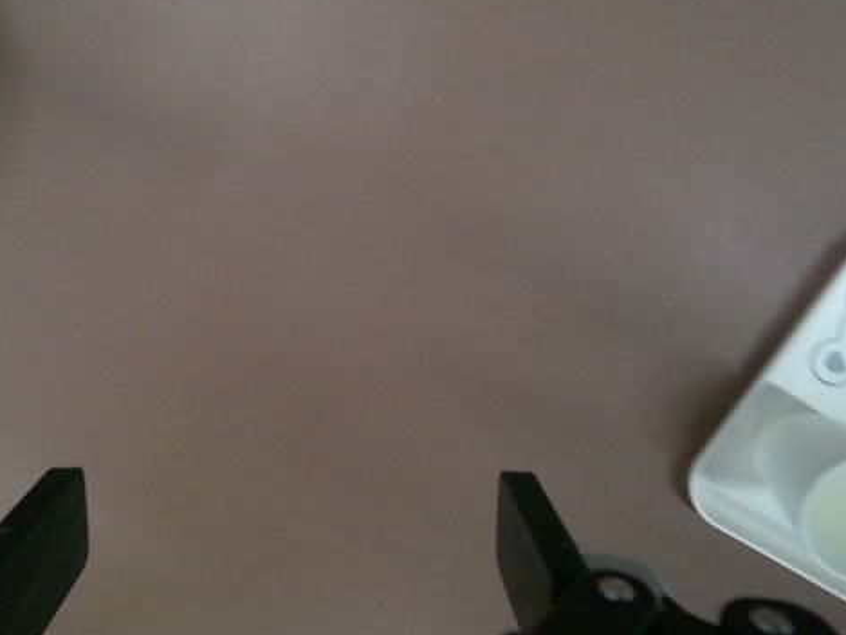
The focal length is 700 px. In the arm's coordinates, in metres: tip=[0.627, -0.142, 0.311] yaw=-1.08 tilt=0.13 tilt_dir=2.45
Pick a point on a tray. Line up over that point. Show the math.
Tray: at (790, 379)
Where the gripper would land: (379, 270)
Error right in the picture ≈ 0.265 m
Error up in the picture ≈ -0.068 m
Picture right, in the arm's axes = (cos(yaw), sin(yaw)) = (cos(-1.08), sin(-1.08)) = (0.471, -0.882)
Picture up, in the arm's axes = (-sin(yaw), cos(yaw)) = (0.882, 0.471)
Move = error right × picture right + error up × picture up = 0.265 × (0.471, -0.882) + (-0.068) × (0.882, 0.471) = (0.065, -0.266) m
New position = tip + move = (0.627, -0.142) + (0.065, -0.266) = (0.692, -0.408) m
Distance to move = √(0.065² + (-0.266)²) = 0.274 m
Lined up already (within 0.02 m)? 0.274 ≥ 0.02, so no
